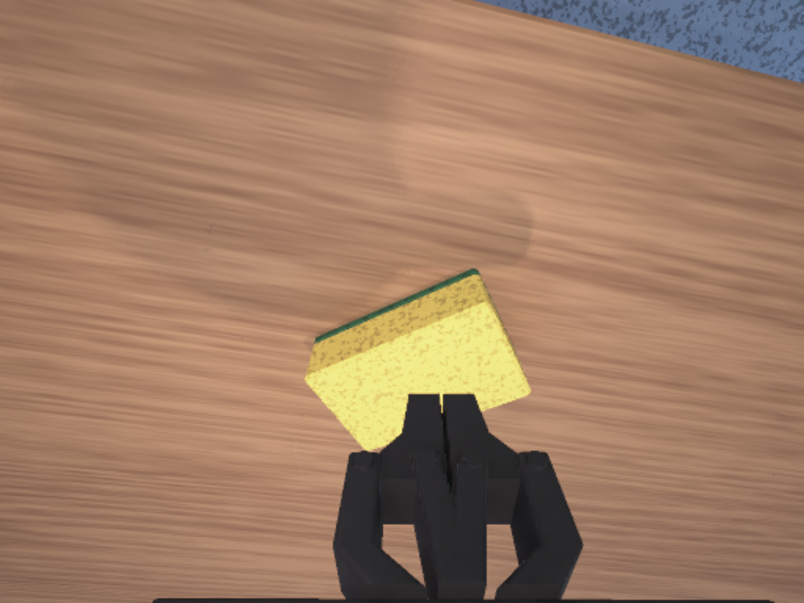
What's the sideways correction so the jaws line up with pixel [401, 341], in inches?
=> Maybe 0.5 in left.
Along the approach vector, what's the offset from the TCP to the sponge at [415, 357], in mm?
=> 79 mm in the pointing direction.
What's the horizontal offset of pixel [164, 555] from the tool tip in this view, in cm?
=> Best guess: 23.7 cm left.
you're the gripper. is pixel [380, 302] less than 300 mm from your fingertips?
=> yes
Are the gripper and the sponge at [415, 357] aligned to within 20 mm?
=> no
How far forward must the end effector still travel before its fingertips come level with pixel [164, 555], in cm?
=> 11.4 cm ahead.
